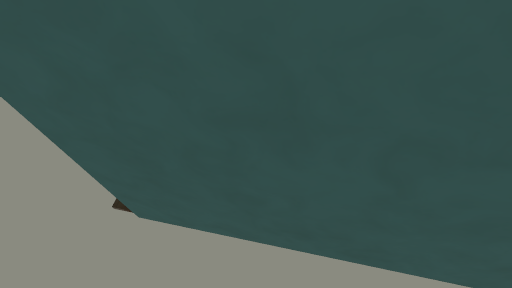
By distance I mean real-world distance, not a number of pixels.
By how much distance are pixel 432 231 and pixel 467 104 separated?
1133mm

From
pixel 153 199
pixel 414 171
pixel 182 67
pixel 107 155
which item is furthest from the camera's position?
pixel 153 199

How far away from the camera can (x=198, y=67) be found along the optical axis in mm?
1252

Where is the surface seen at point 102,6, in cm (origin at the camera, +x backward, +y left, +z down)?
(-111.5, 52.2, -46.8)

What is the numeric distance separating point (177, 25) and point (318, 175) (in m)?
1.023

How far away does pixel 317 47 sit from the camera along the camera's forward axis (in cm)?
103.7

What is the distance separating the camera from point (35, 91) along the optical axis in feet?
5.630

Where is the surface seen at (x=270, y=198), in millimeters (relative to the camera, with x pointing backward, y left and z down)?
(-2126, -94, 353)

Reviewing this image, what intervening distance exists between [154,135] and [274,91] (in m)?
0.841

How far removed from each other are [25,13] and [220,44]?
0.771m

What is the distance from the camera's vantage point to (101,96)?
1597 mm

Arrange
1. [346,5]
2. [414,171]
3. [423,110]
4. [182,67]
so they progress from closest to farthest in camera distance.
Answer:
[346,5] < [423,110] < [182,67] < [414,171]

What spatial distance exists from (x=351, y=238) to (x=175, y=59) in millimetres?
1804

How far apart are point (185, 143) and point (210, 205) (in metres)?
0.878

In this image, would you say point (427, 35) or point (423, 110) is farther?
point (423, 110)

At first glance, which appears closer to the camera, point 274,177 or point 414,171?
point 414,171

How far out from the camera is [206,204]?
2.526m

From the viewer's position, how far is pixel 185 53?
1.206 m

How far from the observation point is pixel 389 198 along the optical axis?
1737mm

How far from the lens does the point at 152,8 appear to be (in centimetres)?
107.0

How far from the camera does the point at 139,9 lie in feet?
3.565

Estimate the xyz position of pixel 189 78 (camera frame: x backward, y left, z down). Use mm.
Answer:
(-1319, 267, -263)

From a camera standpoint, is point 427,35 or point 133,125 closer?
point 427,35
